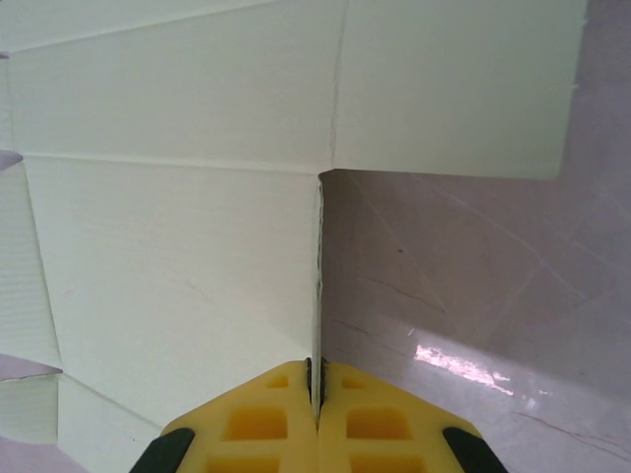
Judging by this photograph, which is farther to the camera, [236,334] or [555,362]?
[236,334]

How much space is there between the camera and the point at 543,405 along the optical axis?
0.323 feet

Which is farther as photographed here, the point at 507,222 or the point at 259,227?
the point at 259,227

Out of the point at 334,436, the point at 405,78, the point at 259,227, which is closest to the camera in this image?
the point at 334,436

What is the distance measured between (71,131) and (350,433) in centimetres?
14.4

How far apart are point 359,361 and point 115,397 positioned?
0.372 ft

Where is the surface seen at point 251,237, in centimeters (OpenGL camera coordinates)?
(-2.0, 0.0, -11.9)

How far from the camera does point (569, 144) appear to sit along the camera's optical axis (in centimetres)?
8.4

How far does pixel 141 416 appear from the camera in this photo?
0.521 feet

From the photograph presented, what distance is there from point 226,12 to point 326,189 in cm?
5.7

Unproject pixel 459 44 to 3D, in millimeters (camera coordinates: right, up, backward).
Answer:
(32, 42, -86)

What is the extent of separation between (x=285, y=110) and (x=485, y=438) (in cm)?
10.5

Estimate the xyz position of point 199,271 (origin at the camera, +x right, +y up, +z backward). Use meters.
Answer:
(-0.039, -0.012, -0.130)

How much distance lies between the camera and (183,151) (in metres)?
0.124

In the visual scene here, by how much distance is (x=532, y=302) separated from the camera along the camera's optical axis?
9.4 centimetres

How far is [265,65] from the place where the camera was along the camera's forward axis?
0.350 feet

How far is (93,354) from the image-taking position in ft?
0.543

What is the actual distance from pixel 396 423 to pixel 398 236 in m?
0.049

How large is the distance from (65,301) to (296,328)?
114mm

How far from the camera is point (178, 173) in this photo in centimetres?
12.6

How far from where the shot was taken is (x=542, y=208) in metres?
0.089

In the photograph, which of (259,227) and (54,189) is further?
(54,189)

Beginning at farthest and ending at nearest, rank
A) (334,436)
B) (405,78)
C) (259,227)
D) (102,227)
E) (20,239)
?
1. (20,239)
2. (102,227)
3. (259,227)
4. (405,78)
5. (334,436)
